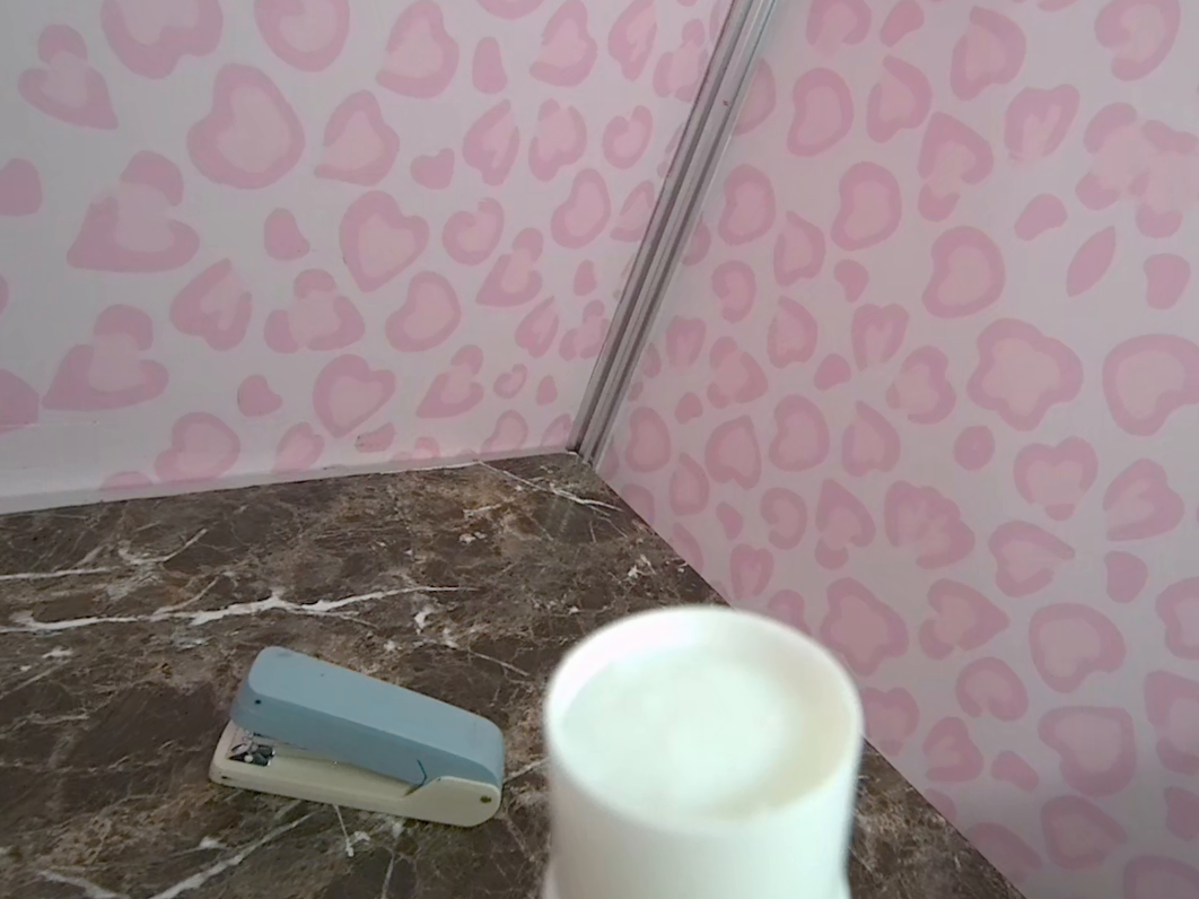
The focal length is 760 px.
If a curtain were drawn across the photo starting from the left edge, would the stapler be hidden before the centre is?
1. yes
2. no
1
Would the centre of the photo get closer to the stapler if the stapler were nudged slightly leftward?
1. yes
2. no
2
